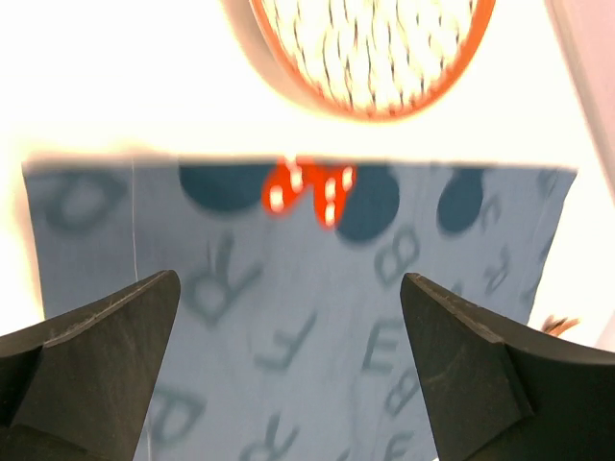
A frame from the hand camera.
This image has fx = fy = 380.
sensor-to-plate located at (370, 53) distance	270 mm.
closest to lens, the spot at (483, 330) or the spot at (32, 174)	The spot at (483, 330).
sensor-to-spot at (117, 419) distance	102 mm.
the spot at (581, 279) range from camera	624 mm.
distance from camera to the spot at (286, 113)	251 mm.
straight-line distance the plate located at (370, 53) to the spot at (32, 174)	226 mm.
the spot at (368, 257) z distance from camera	331 mm.
